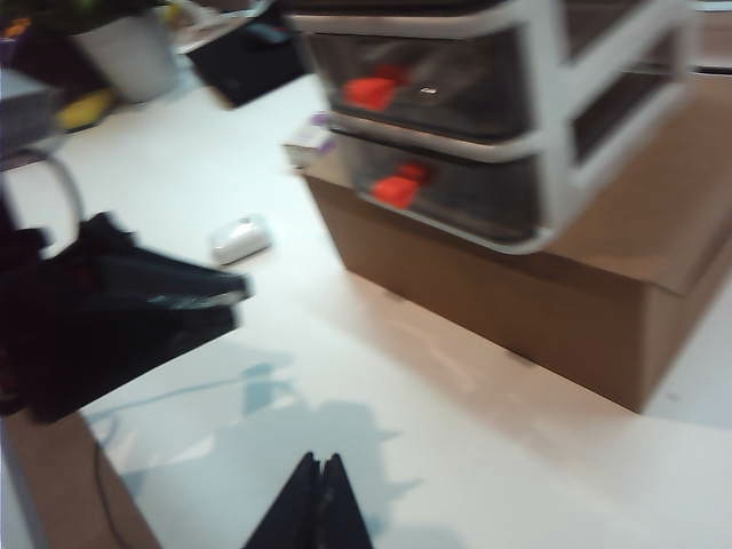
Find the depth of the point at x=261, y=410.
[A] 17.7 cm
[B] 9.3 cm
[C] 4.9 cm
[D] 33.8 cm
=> D
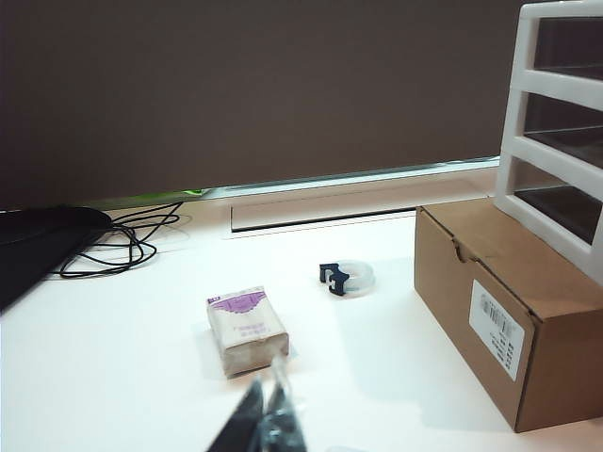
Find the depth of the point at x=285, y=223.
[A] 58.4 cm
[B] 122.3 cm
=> A
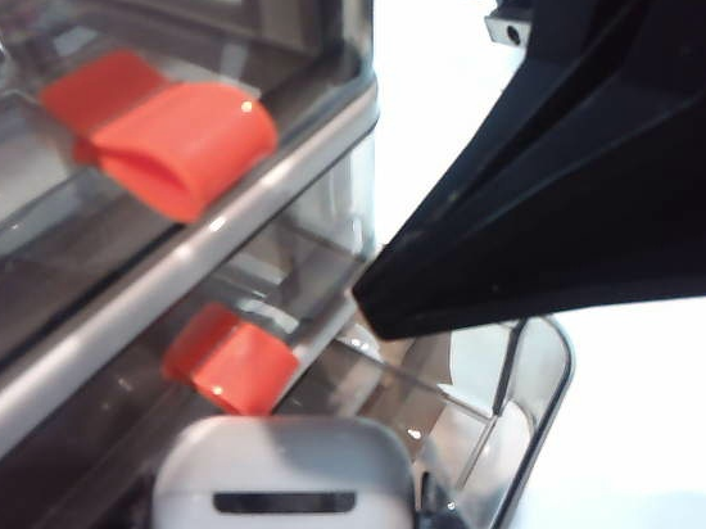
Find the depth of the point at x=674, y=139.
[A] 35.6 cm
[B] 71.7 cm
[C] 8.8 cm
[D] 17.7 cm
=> C
